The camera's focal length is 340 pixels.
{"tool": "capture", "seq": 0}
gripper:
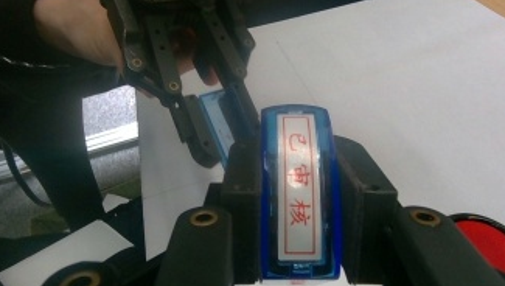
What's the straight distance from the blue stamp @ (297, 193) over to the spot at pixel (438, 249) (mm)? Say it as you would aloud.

Thirty-seven millimetres.

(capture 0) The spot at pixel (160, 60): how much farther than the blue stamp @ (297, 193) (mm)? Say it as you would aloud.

Ninety-eight millimetres.

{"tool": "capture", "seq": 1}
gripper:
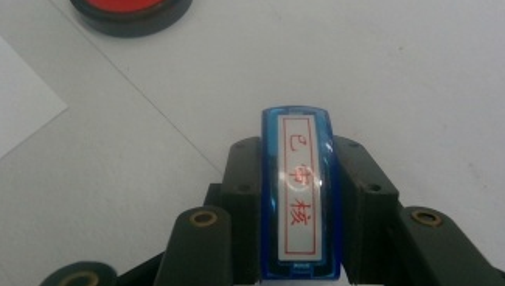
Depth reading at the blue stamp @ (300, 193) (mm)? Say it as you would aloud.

Eighty-eight millimetres.

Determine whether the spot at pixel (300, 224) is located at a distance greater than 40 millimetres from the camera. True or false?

True.

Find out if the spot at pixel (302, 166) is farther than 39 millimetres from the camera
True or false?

True.

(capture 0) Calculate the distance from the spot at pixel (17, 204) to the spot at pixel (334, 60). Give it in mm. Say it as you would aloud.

One thousand three hundred forty-eight millimetres.

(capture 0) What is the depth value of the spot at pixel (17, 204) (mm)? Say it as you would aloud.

One thousand two hundred eighty-two millimetres.

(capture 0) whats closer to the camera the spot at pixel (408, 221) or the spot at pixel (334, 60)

The spot at pixel (408, 221).

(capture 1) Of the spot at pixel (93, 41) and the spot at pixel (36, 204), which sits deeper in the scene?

The spot at pixel (93, 41).

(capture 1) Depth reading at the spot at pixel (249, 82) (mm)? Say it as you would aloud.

One hundred seventy-four millimetres.

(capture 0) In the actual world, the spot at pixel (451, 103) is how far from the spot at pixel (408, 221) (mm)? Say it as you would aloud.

Three hundred thirty-nine millimetres.

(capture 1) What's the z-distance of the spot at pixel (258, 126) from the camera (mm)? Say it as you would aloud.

One hundred sixty-four millimetres.

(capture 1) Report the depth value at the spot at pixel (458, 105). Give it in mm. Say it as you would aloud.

One hundred sixty-seven millimetres.

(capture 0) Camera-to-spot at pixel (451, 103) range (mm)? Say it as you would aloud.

Three hundred fifty millimetres.

